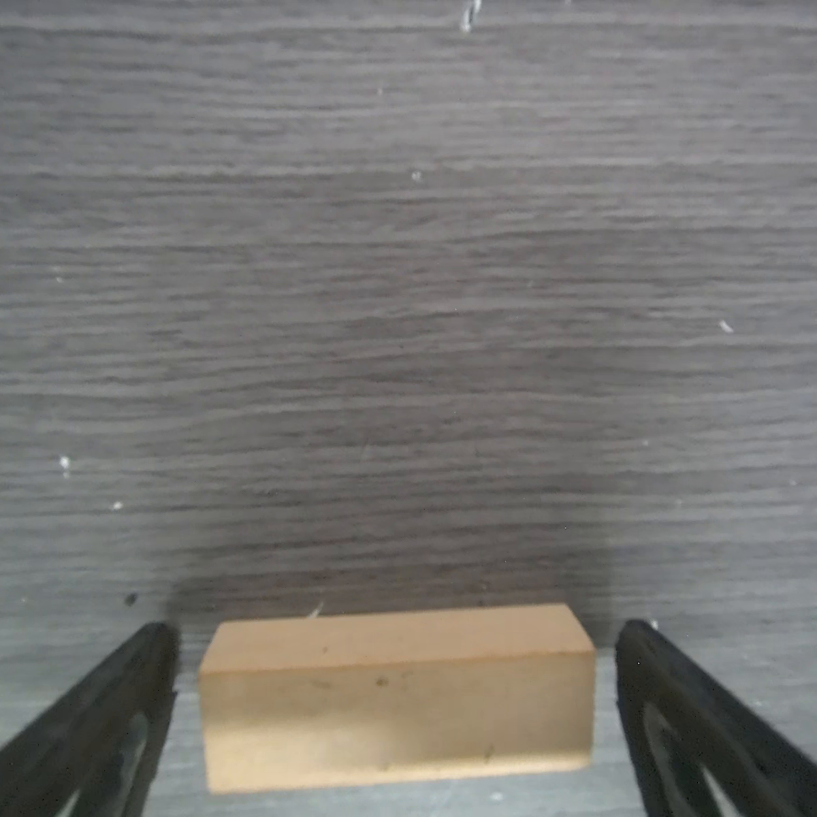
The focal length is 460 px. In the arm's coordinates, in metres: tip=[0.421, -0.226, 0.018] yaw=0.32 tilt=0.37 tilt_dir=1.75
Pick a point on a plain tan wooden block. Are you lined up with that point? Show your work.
Plain tan wooden block: pixel (444, 693)
Spot straight below the gripper: (382, 657)
Offset right in the picture: about 0.010 m
Offset up in the picture: about 0.002 m
Picture right, in the arm's axes = (cos(yaw), sin(yaw)) = (cos(0.32), sin(0.32)) = (0.949, 0.315)
Picture up, in the arm's axes = (-sin(yaw), cos(yaw)) = (-0.315, 0.949)
Move = offset right * picture right + offset up * picture up = 0.010 * (0.949, 0.315) + 0.002 * (-0.315, 0.949) = (0.009, 0.005) m
New position = tip + move = (0.421, -0.226) + (0.009, 0.005) = (0.430, -0.221) m
Length of the move = sqrt(0.009^2 + 0.005^2) = 0.010 m
Lined up (within 0.02 m)? 0.010 < 0.02, so yes
